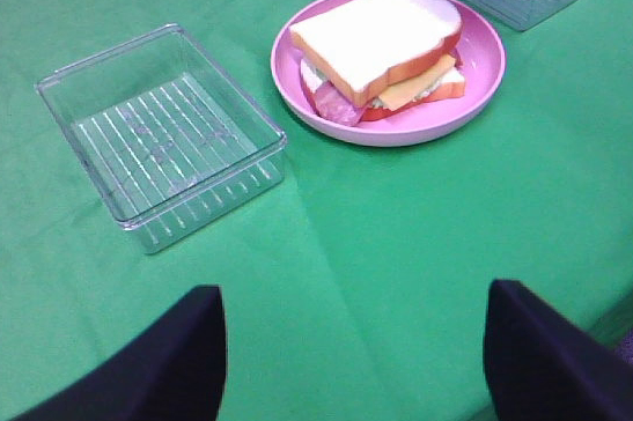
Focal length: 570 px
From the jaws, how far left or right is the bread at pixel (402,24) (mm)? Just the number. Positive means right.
50
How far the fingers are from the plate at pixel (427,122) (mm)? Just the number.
386
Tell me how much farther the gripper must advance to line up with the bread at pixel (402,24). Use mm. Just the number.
412
